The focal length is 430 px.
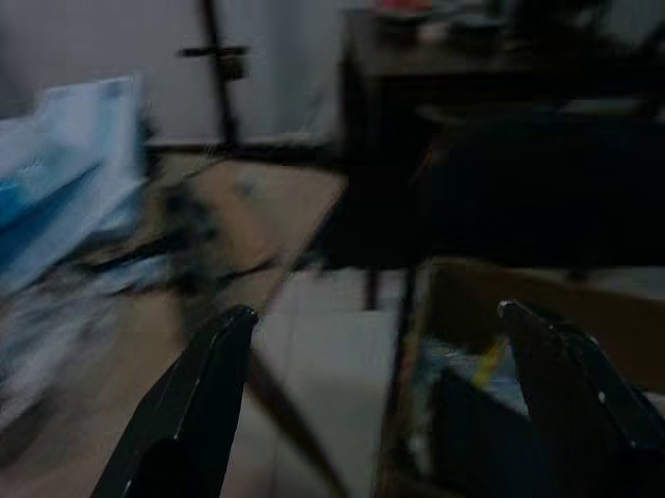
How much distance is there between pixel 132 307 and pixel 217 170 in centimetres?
17.2

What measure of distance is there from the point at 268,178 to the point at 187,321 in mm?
230

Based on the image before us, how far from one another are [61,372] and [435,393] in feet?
1.305

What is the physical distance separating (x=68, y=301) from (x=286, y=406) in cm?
39.6

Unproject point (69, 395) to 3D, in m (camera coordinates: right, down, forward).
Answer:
(-0.162, 0.088, 0.257)

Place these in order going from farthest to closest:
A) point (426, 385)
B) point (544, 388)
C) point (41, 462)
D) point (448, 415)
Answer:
point (426, 385)
point (448, 415)
point (41, 462)
point (544, 388)

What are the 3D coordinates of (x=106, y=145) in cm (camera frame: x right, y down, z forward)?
(-22.1, -9.9, 40.8)

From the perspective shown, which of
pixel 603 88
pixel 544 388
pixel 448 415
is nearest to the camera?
pixel 544 388

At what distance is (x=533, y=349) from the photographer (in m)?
0.095

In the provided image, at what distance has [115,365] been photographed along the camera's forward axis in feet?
0.899

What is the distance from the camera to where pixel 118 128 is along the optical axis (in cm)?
42.0

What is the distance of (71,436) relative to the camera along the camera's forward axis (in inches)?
9.45

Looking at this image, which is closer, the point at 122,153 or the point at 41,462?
the point at 41,462

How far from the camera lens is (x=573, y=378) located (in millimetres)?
78

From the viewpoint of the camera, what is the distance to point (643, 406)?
69mm

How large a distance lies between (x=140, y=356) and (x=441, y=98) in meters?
0.843

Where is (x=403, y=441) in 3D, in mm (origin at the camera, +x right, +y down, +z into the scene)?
(74, 217, 482)

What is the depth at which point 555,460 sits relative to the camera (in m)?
0.083

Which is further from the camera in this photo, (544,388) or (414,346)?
(414,346)

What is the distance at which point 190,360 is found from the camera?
80 millimetres

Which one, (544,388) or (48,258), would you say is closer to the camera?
(544,388)

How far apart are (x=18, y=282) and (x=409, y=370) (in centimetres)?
41.6

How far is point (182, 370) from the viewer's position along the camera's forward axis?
78 mm
